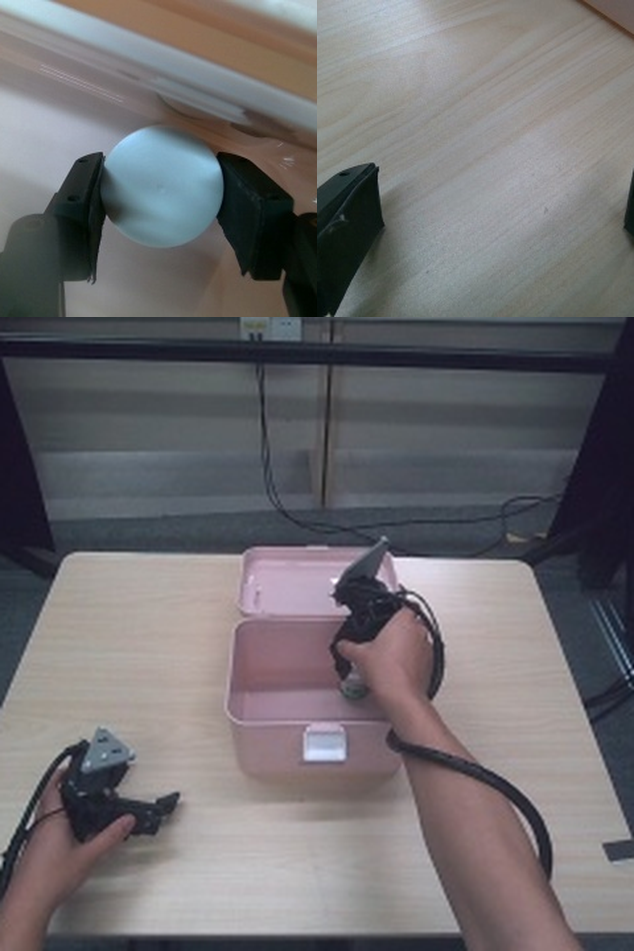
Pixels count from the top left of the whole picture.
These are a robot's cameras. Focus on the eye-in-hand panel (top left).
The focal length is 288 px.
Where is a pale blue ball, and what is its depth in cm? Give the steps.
Position in the image: (161, 185)
Endpoints: (102, 177), (222, 197)
Apparent size = sqrt((222 - 102)^2 + (197 - 177)^2) = 122 px
Real size: about 3.8 cm
Distance = focal length * real size / apparent size = 288 * 3.8 / 122 = 9.0 cm
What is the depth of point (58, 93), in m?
0.16
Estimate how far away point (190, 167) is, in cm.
8.8
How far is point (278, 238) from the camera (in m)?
0.07
